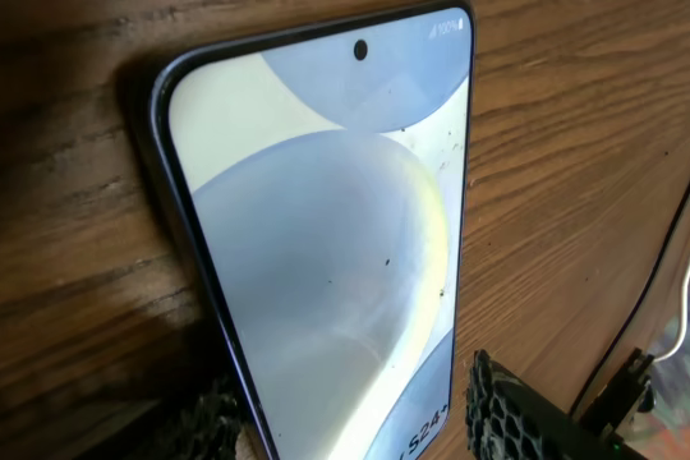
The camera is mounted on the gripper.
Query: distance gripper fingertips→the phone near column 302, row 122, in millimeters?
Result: 58 millimeters.
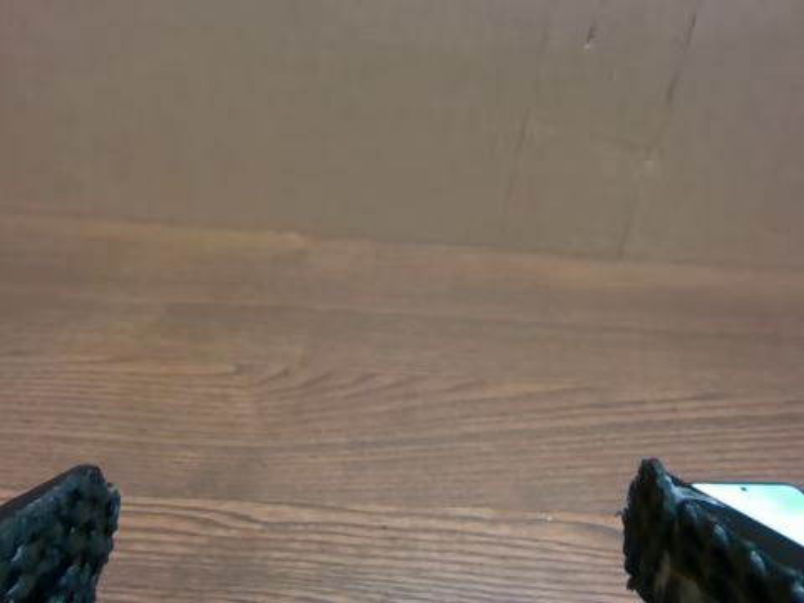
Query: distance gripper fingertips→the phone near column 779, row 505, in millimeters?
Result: 331 millimeters.
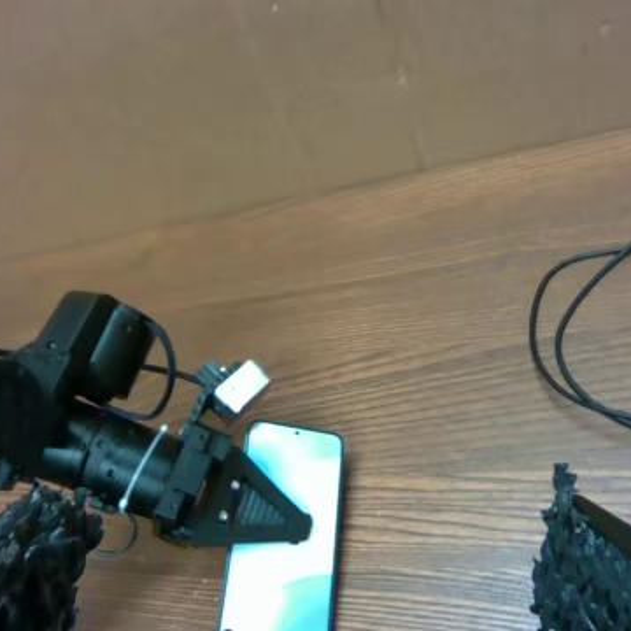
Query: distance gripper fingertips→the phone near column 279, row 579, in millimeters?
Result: 331 millimeters.
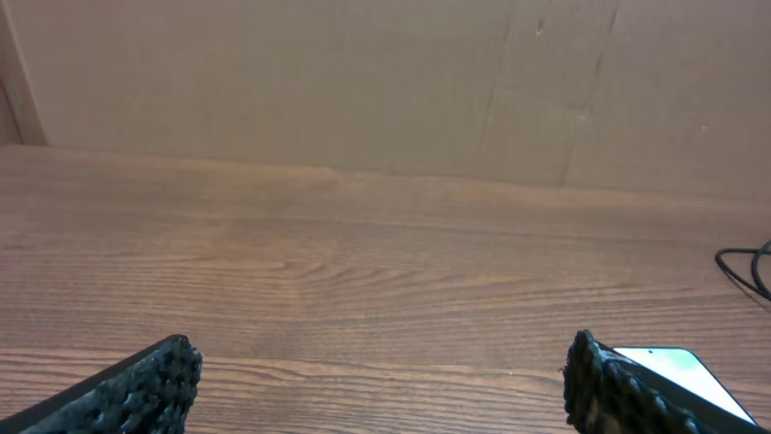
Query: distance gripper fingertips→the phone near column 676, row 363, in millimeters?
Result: 331 millimeters.
